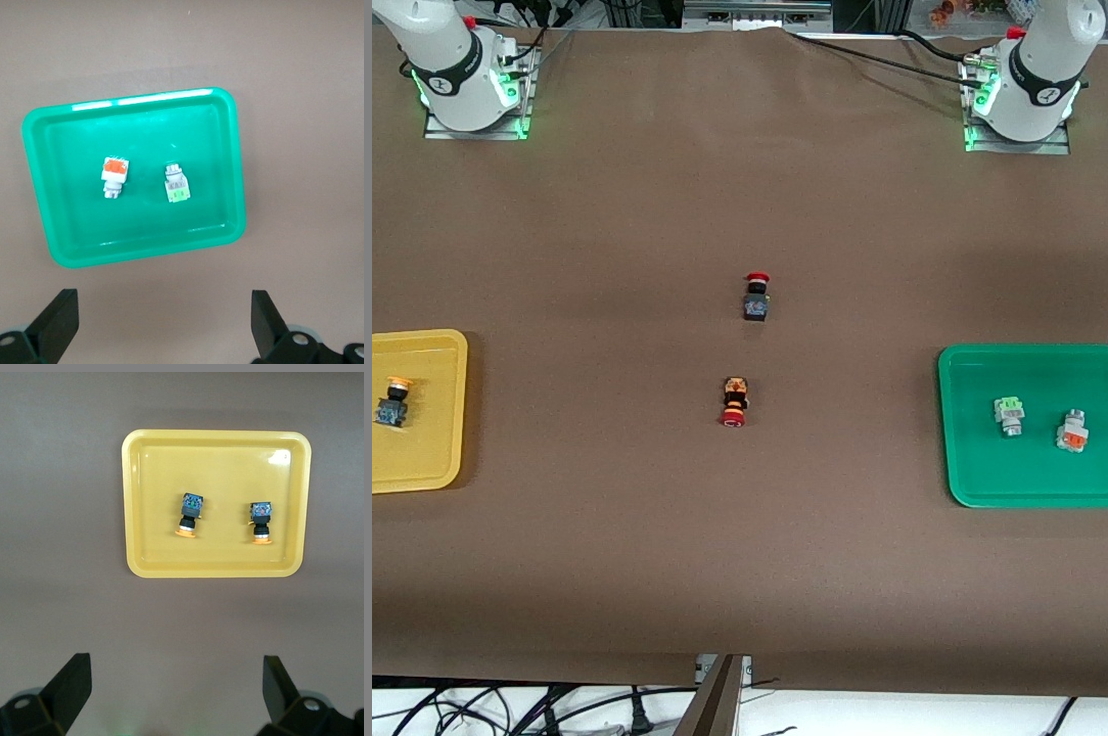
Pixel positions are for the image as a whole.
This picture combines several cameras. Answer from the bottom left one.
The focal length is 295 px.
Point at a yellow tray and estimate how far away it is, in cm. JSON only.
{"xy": [220, 463], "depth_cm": 54.3}
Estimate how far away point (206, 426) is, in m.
0.525
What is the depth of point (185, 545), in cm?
57.3
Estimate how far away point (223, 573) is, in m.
0.566
